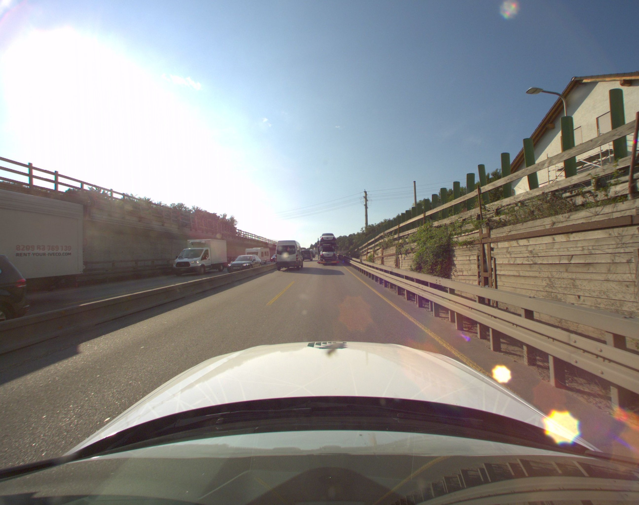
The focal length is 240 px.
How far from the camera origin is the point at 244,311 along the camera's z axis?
21.3ft

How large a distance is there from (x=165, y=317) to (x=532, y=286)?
7869mm

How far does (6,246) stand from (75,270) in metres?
2.03

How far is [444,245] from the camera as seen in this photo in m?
7.14

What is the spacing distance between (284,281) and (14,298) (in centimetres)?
931

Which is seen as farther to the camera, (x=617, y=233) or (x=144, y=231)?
(x=144, y=231)

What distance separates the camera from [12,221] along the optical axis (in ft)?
22.6

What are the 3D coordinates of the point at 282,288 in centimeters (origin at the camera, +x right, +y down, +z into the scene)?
(-186, 164, 1062)

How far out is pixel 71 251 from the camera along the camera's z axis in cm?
851

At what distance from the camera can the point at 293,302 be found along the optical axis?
24.5 ft

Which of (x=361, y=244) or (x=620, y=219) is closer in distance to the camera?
(x=620, y=219)

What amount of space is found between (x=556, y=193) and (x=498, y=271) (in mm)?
1772

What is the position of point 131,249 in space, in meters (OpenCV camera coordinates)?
(-16.15, -0.09, 20.09)

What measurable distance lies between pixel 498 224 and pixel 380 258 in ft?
33.2

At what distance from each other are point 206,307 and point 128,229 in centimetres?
1758

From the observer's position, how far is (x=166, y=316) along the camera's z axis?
5.98 meters

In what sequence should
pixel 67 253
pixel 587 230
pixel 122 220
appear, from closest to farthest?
1. pixel 587 230
2. pixel 67 253
3. pixel 122 220

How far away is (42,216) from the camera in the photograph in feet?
24.7

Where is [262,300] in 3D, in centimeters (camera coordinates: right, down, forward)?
(-205, 162, 796)

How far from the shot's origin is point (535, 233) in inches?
166

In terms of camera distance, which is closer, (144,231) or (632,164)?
(632,164)

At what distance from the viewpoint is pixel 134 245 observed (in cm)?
2036

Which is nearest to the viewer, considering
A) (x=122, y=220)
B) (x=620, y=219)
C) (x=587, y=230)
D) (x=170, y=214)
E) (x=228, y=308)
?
(x=620, y=219)
